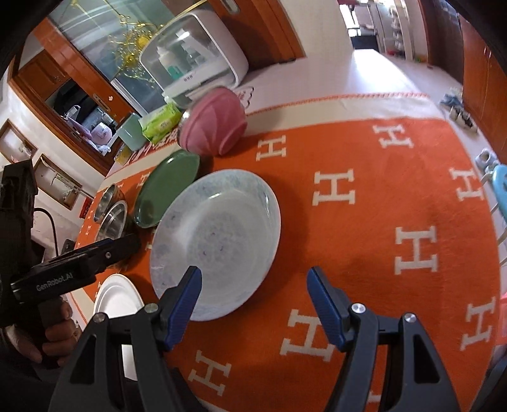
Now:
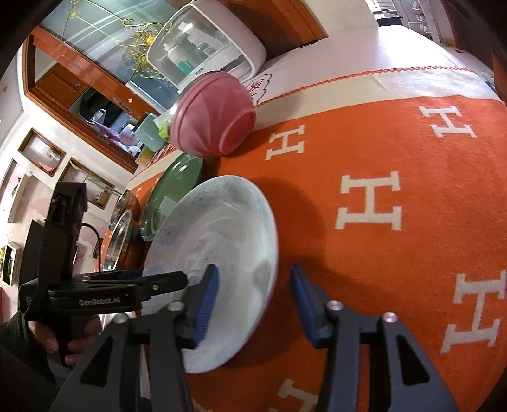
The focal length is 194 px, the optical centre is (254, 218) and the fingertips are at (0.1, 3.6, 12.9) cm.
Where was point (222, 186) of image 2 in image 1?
[226, 177]
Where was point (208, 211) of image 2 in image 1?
[211, 198]
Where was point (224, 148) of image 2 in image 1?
[222, 150]
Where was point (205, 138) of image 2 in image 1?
[210, 141]
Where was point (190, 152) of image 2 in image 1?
[194, 151]
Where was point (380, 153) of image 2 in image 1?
[341, 157]
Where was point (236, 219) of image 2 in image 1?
[238, 202]
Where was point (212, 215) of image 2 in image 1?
[215, 201]
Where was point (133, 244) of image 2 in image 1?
[127, 232]
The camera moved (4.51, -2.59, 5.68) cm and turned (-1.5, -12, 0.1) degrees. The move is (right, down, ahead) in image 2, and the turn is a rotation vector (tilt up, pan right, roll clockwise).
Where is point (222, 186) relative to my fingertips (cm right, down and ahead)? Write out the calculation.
In image 1: (226, 177)
Lens distortion: small
Corrected for the turn = (226, 177) rotated by (1.5, 12, -0.1) degrees = (267, 172)
Disparity in x = 267 − 222 = 45 px
Pixels from centre = 267 − 254 = 13 px
Depth = (focal length × move right − pixels from centre × move ahead) ÷ disparity = (194 × 4.51 − 13 × 5.68) ÷ 45 = (874.94 − 73.84) ÷ 45 = 801.1 ÷ 45 = 17.8 cm
Right of the camera = (x − centre x) × depth ÷ focal length = (222 − 254) × 17.8 ÷ 194 = -2.9 cm
Down from the camera = (y − centre y) × depth ÷ focal length = (186 − 218) × 17.8 ÷ 194 = -2.9 cm
From the fingertips = (right, down, depth) − fingertips = (-2.9, -2.9, 17.8) − (0.1, 3.6, 12.9) = (-3.0, -6.5, 4.9) cm
Between the fingers? no
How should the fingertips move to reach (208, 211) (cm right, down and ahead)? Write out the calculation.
In image 1: (211, 198)
Lens distortion: small
Corrected for the turn = (211, 198) rotated by (1.5, 12, -0.1) degrees = (252, 193)
Disparity in x = 252 − 208 = 44 px
Pixels from centre = 252 − 254 = -2 px
Depth = (focal length × move right − pixels from centre × move ahead) ÷ disparity = (194 × 4.51 − (-2) × 5.68) ÷ 44 = (874.94 − (-11.36)) ÷ 44 = 886.3 ÷ 44 = 20.1 cm
Right of the camera ≈ -4.9 cm
Down from the camera ≈ -0.8 cm
From the fingertips = (right, down, depth) − fingertips = (-4.9, -0.8, 20.1) − (0.1, 3.6, 12.9) = (-5.0, -4.4, 7.2) cm
Between the fingers? no
